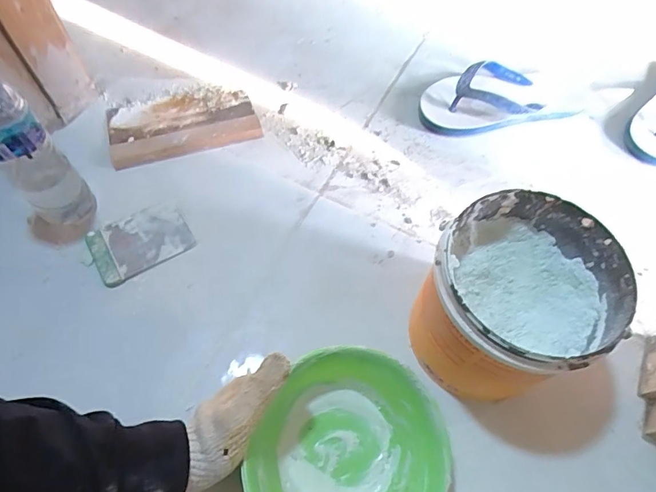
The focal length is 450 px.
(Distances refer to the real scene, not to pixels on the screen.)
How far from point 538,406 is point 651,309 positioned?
0.186 metres

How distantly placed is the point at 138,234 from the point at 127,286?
72mm

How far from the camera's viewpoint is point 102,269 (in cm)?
53.0

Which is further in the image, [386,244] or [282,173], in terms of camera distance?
[282,173]

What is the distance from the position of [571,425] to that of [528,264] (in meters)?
0.179

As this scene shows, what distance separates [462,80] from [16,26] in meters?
0.563

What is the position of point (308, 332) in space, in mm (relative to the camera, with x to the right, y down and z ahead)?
(-22, 98, 517)

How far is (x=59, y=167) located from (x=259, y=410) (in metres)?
0.369

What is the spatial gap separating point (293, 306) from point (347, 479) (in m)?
0.187

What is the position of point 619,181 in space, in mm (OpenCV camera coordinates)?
(391, -86, 608)

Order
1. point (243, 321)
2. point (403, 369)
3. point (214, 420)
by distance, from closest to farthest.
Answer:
point (214, 420)
point (403, 369)
point (243, 321)

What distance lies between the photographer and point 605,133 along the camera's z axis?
651mm

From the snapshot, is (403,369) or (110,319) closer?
(403,369)

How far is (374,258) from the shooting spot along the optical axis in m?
0.544

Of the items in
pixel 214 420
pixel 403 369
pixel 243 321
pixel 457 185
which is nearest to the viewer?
pixel 214 420

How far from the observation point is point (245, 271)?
53.7 centimetres

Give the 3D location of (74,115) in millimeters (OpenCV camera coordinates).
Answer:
(-360, -184, 643)

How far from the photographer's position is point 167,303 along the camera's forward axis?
0.513 meters

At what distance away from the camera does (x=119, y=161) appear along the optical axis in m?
0.612

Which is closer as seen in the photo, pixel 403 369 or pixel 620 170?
pixel 403 369

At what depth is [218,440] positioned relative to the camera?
0.343 metres

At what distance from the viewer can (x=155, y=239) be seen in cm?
55.3

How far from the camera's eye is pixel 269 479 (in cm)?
37.6
